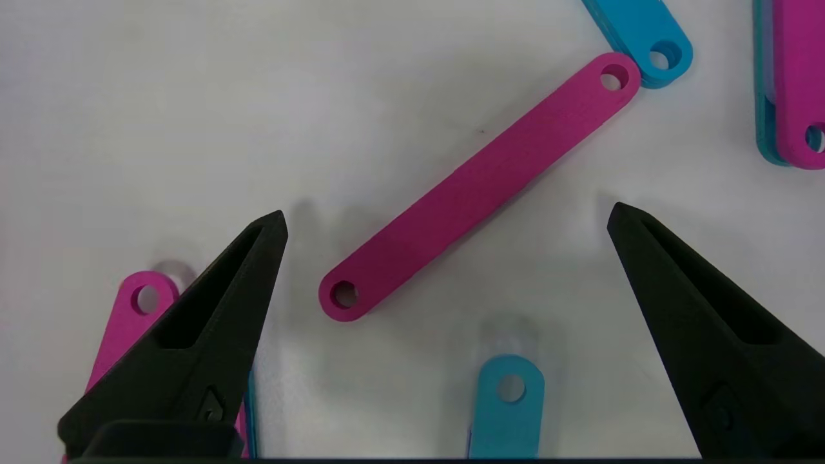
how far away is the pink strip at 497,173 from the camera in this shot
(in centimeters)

Roughly 13.5 cm

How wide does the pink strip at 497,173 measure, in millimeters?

Roughly 18 mm

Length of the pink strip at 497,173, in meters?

Roughly 0.128 m

